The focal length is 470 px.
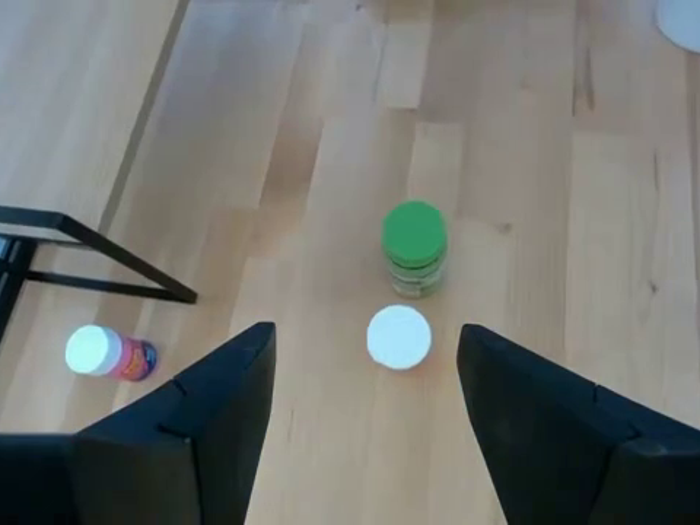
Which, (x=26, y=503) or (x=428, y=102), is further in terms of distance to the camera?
(x=428, y=102)

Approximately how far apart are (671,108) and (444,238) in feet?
0.89

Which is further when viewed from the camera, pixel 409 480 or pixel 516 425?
pixel 409 480

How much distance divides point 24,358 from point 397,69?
47.2 cm

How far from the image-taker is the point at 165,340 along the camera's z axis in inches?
16.98

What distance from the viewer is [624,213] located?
1.335 feet

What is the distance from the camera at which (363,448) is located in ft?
1.28

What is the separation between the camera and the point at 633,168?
16.46 inches

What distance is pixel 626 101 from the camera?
1.440 ft

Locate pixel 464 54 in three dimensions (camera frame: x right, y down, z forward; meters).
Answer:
(0.114, -0.209, 0.480)

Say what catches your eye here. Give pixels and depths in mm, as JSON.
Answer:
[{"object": "white cap", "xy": [398, 336], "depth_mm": 346}, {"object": "pink bottle", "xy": [107, 350], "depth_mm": 354}, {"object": "green bottle", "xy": [413, 248], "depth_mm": 332}]

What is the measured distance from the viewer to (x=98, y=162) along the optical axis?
0.32 m

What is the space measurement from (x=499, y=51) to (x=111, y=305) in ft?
1.50

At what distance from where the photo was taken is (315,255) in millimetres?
435

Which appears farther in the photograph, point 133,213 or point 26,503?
point 133,213

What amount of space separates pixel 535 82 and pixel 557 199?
12.3 centimetres

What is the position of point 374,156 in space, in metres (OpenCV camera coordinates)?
(0.023, -0.102, 0.458)

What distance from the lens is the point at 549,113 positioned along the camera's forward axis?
17.54 inches
